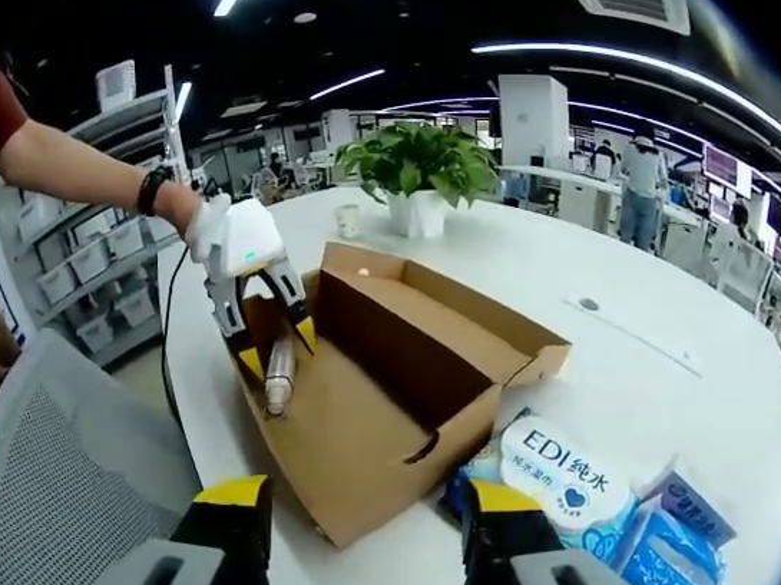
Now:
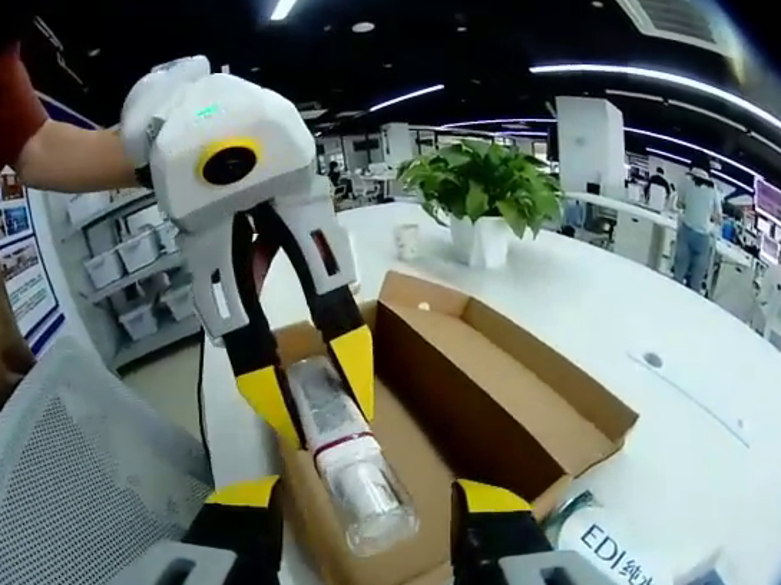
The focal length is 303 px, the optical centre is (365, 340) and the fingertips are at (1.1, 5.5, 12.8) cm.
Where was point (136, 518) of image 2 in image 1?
[124, 496]
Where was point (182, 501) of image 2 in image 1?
[163, 480]
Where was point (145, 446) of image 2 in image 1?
[127, 432]
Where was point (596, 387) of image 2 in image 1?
[526, 322]
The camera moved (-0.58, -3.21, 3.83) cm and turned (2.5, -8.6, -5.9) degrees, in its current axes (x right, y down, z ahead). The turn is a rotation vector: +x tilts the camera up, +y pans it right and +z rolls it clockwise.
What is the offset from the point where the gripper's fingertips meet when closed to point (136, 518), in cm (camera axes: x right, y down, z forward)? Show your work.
In image 1: (124, 496)
Lens distortion: too large to triangulate
Depth ≈ 15.3 cm
Right of the camera ≈ -17.8 cm
Down from the camera ≈ 13.8 cm
From the fingertips = (right, down, depth) - fingertips = (-17.8, 13.8, 15.3) - (1.1, 5.5, 12.8) = (-18.9, 8.3, 2.5) cm
Would the fingertips close on that exact spot? no
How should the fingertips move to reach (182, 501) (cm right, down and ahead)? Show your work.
In image 1: (163, 480)
Lens distortion: too large to triangulate
Depth ≈ 21.8 cm
Right of the camera ≈ -17.3 cm
Down from the camera ≈ 15.2 cm
From the fingertips = (right, down, depth) - fingertips = (-17.3, 15.2, 21.8) - (1.1, 5.5, 12.8) = (-18.4, 9.7, 9.0) cm
Would the fingertips close on that exact spot? no
